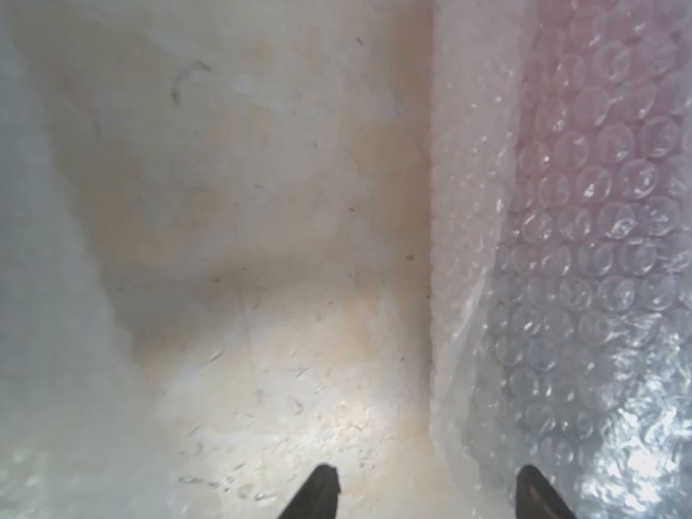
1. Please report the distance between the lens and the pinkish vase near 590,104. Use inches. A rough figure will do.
3 in
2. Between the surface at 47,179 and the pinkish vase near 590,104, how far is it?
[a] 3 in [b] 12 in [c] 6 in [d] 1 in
c
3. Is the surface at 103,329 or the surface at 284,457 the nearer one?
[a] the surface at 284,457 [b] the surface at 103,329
b
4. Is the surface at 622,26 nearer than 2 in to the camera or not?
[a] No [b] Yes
a
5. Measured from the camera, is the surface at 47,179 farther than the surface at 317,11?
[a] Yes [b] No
b
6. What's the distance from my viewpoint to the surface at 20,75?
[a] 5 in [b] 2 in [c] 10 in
a
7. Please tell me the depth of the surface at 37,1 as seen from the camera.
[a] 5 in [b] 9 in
a
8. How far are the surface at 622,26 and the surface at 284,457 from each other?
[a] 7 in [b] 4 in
a
